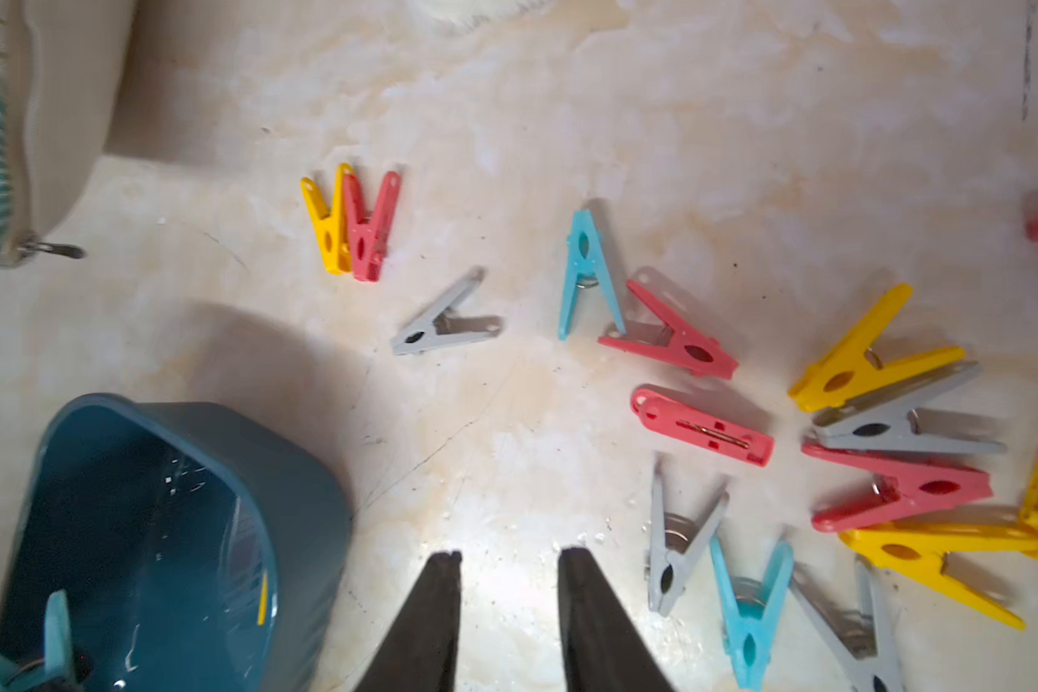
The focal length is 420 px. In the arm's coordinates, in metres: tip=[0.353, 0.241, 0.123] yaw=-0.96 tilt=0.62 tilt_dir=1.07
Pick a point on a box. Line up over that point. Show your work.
Box: pixel (160, 495)
Spot straight below the gripper: (585, 482)
Gap right in the picture: about -0.269 m
Gap up in the picture: about -0.027 m
Picture right, in the arm's axes = (cos(yaw), sin(yaw)) = (cos(-0.96), sin(-0.96)) = (0.574, -0.819)
Picture up, in the arm's axes = (-sin(yaw), cos(yaw)) = (0.819, 0.574)
Move = gap right * picture right + gap up * picture up = -0.269 * (0.574, -0.819) + (-0.027) * (0.819, 0.574) = (-0.177, 0.205) m
Target = tip + move = (0.353, 0.241) + (-0.177, 0.205) = (0.176, 0.446) m
Length of the move = sqrt((-0.177)^2 + 0.205^2) = 0.271 m
Already lined up (within 0.02 m)? 0.271 >= 0.02, so no
